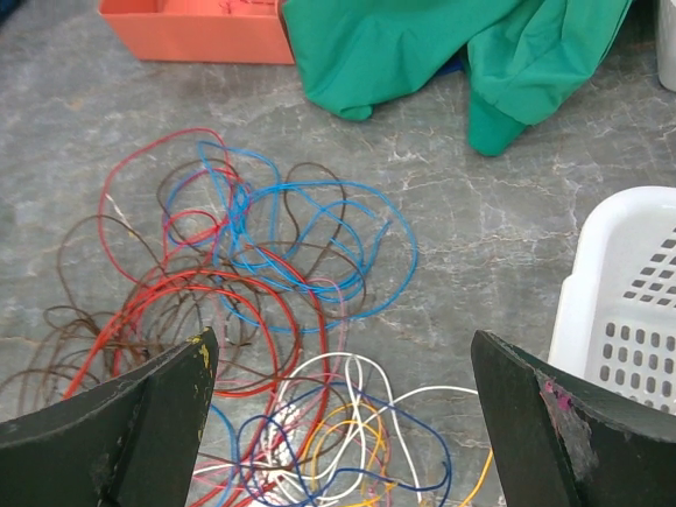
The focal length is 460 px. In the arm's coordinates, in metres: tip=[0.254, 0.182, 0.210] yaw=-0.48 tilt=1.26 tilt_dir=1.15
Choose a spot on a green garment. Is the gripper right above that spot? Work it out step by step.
Green garment: at (366, 53)
Where the gripper would land: (398, 408)
Offset right in the image ~ -0.006 m
Offset up in the image ~ 0.287 m
Image right, in the arm's axes = (cos(yaw), sin(yaw)) = (cos(-0.48), sin(-0.48)) = (0.887, -0.462)
Image up, in the arm's axes = (-sin(yaw), cos(yaw)) = (0.462, 0.887)
Move = offset right * image right + offset up * image up = -0.006 * (0.887, -0.462) + 0.287 * (0.462, 0.887) = (0.127, 0.257) m
Goal = tip + move = (0.254, 0.182) + (0.127, 0.257) = (0.381, 0.439) m
Distance to move = sqrt(0.127**2 + 0.257**2) = 0.287 m
Lined up (within 0.02 m)? 0.287 >= 0.02, so no
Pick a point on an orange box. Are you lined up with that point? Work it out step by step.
Orange box: at (161, 29)
Where the gripper would land: (398, 408)
Offset right in the image ~ -0.209 m
Offset up in the image ~ 0.362 m
Image right, in the arm's axes = (cos(yaw), sin(yaw)) = (cos(-0.48), sin(-0.48)) = (0.887, -0.462)
Image up, in the arm's axes = (-sin(yaw), cos(yaw)) = (0.462, 0.887)
Move = offset right * image right + offset up * image up = -0.209 * (0.887, -0.462) + 0.362 * (0.462, 0.887) = (-0.018, 0.418) m
Goal = tip + move = (0.254, 0.182) + (-0.018, 0.418) = (0.236, 0.600) m
Distance to move = sqrt((-0.018)**2 + 0.418**2) = 0.418 m
Lined up (within 0.02 m)? 0.418 >= 0.02, so no
